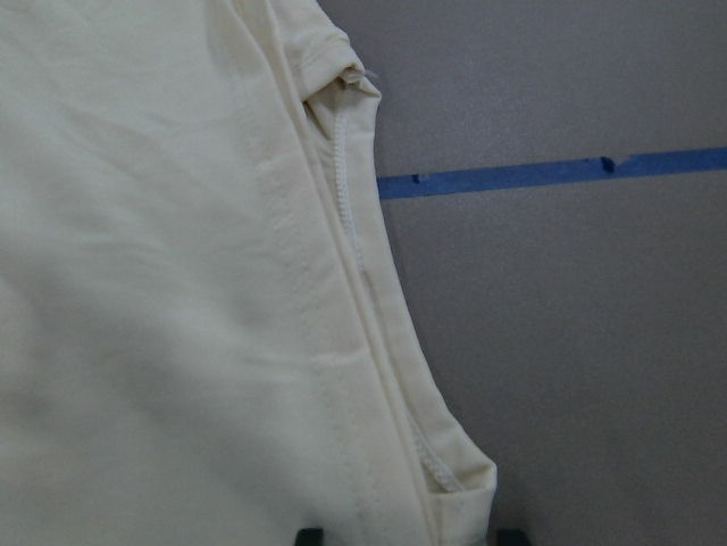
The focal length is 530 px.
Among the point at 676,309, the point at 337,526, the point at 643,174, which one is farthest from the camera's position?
the point at 643,174

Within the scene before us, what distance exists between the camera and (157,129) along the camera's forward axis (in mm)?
212

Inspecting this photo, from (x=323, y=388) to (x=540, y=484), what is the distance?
0.07 m

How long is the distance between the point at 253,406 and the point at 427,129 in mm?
128

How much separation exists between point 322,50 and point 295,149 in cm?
5.0

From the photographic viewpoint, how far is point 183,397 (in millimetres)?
169

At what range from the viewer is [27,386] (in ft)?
0.57

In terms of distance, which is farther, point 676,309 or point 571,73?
point 571,73

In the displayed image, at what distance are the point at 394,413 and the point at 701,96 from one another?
18.5cm

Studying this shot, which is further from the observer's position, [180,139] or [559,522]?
[180,139]

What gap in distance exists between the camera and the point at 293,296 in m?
0.18

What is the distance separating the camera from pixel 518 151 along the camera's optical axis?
21.1 cm

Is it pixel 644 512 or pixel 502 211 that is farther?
pixel 502 211

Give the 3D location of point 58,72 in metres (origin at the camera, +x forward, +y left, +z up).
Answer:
(0.229, 0.134, 0.087)

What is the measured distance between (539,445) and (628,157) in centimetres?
11.9

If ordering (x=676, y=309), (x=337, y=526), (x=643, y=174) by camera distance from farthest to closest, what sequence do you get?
1. (x=643, y=174)
2. (x=676, y=309)
3. (x=337, y=526)

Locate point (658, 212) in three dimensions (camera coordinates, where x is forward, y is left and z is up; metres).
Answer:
(0.200, -0.112, 0.023)

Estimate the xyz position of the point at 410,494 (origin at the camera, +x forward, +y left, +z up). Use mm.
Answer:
(154, -13, -65)

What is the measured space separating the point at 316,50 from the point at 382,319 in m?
0.12

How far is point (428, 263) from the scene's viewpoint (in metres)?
0.19

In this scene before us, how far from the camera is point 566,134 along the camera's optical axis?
0.21 metres

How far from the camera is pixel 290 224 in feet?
0.62

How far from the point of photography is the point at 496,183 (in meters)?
0.21
